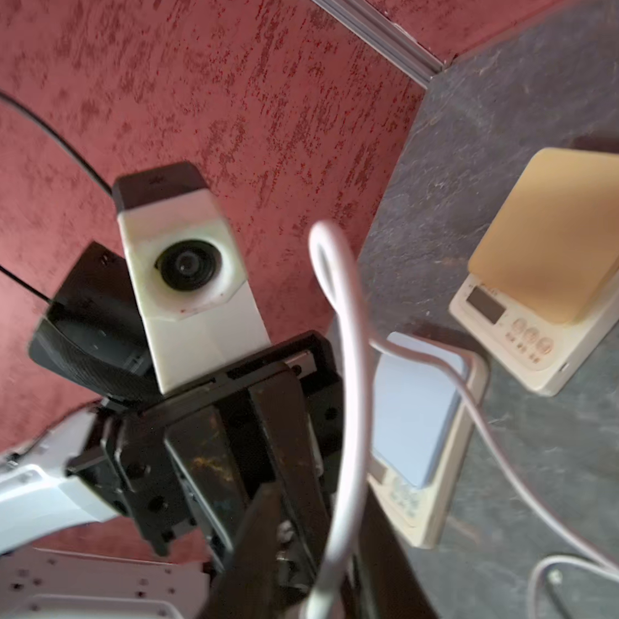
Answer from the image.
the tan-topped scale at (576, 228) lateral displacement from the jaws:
right: 20.8 cm
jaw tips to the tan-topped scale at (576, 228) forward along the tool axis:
22.2 cm
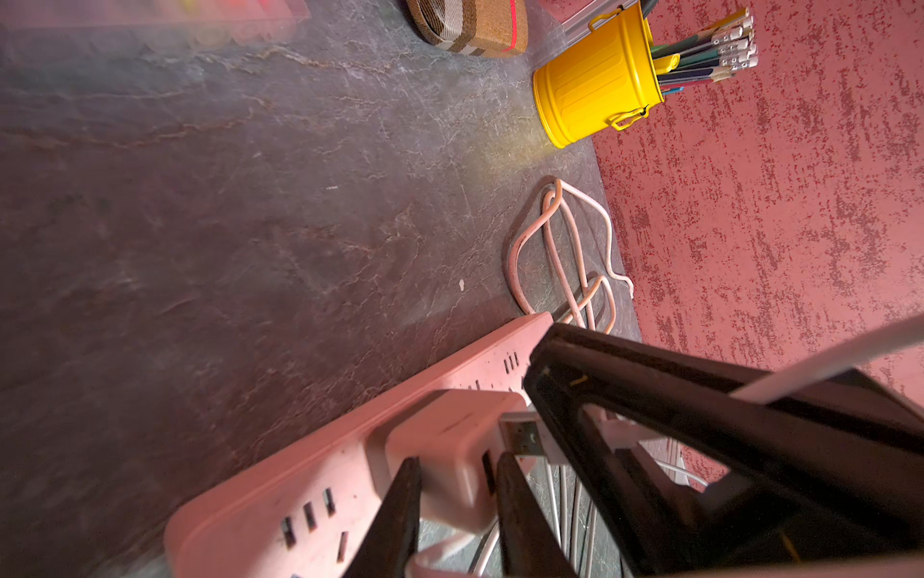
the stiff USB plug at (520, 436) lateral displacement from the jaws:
right: 1.9 cm
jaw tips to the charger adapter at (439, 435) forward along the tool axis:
0.6 cm
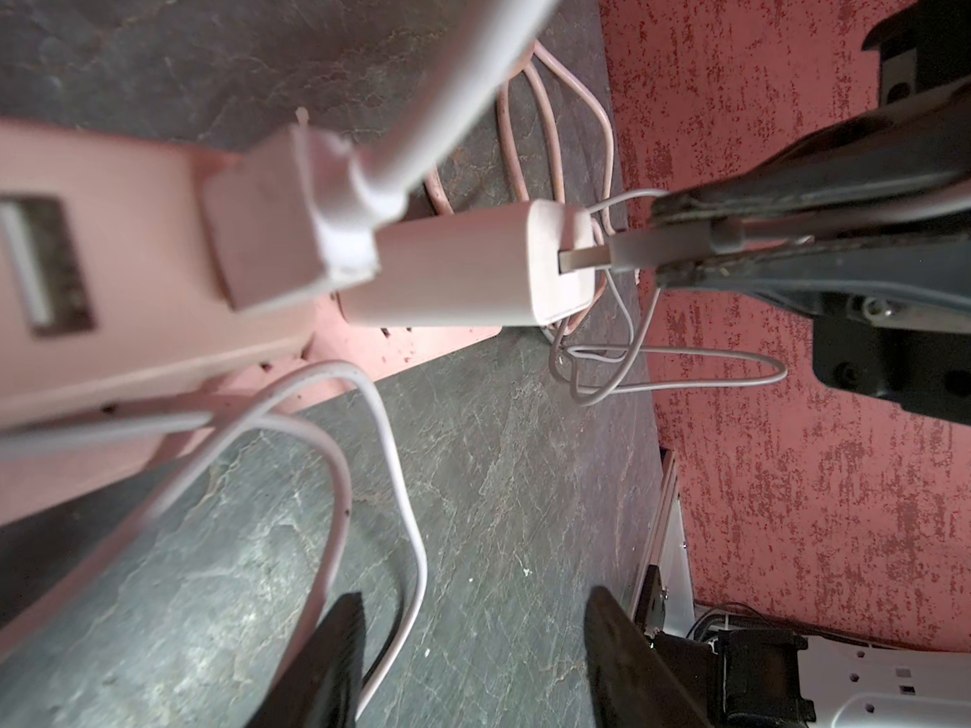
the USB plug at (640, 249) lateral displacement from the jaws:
right: 3.5 cm
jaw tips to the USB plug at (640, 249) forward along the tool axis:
3.2 cm
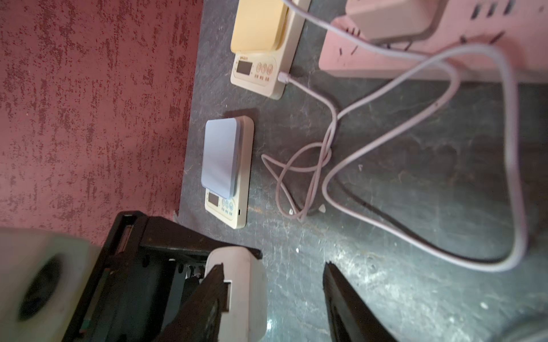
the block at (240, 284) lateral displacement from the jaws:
left: 1.6 cm
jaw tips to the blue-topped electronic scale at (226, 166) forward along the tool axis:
22.2 cm
